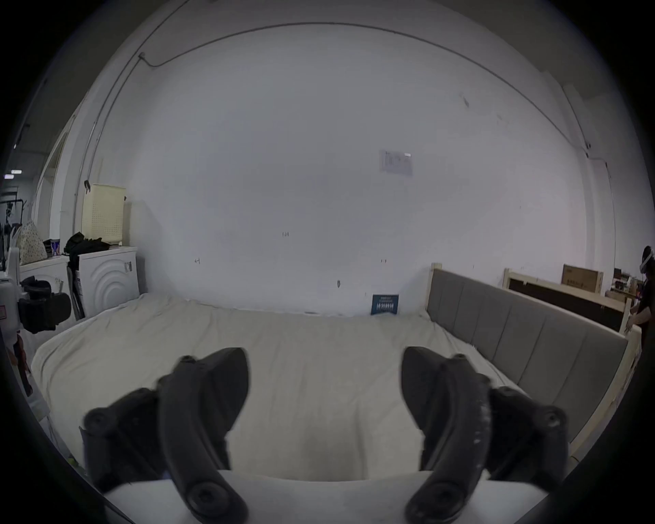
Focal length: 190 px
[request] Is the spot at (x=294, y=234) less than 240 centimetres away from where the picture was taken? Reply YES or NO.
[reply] YES
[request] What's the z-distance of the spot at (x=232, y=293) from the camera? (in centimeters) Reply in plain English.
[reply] The picture puts the spot at (x=232, y=293) at a depth of 115.6 centimetres.
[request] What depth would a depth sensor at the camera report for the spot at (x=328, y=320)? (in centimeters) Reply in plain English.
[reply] The range from the camera to the spot at (x=328, y=320) is 103.3 centimetres.
